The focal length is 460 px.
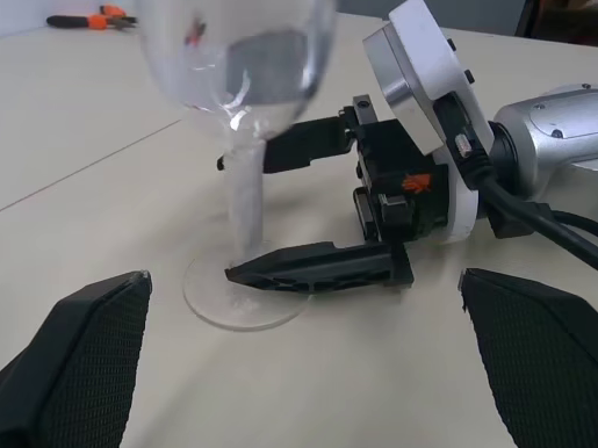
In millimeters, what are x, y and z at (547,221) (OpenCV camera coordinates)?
(84, -1, 160)

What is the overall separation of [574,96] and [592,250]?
0.367 feet

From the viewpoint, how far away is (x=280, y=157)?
26.1cm

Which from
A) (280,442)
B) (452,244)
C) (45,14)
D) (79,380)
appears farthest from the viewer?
(45,14)

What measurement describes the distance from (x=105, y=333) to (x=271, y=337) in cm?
13.7

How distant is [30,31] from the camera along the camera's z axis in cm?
63.2

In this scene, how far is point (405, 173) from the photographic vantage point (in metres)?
0.21

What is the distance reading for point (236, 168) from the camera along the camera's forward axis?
0.631ft

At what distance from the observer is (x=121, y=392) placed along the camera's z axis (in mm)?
80

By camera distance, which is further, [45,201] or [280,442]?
[45,201]

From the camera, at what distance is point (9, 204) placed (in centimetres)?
28.1

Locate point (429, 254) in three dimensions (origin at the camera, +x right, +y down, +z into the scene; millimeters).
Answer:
(72, 17, 258)

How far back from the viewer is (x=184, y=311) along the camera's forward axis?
0.22 meters

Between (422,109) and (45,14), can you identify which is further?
(45,14)

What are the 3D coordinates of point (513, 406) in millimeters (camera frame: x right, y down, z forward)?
(39, 33, 84)

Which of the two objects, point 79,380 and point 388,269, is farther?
point 388,269

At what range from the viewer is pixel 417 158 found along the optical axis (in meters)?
0.22

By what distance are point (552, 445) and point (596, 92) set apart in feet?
0.71

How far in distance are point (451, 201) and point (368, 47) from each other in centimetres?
7.8

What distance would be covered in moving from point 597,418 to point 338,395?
0.13 meters

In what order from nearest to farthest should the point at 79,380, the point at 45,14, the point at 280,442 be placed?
the point at 79,380, the point at 280,442, the point at 45,14

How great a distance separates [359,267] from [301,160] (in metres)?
0.08

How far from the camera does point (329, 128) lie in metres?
0.26
